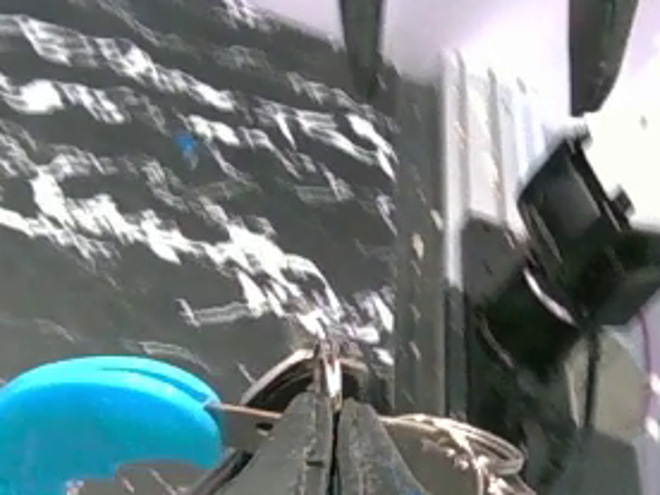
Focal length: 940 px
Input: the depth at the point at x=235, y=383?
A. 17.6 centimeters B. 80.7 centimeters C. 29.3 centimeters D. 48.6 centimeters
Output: D
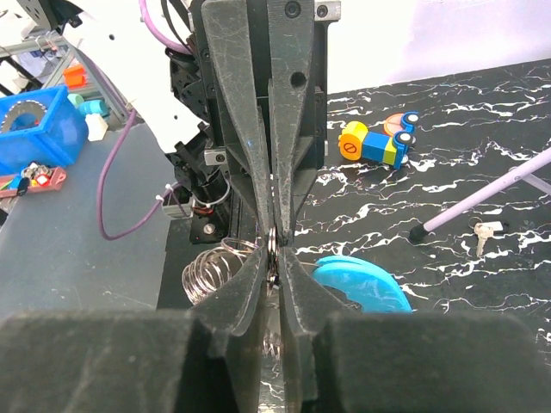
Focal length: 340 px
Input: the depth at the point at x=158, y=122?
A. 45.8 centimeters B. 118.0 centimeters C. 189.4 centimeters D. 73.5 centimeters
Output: A
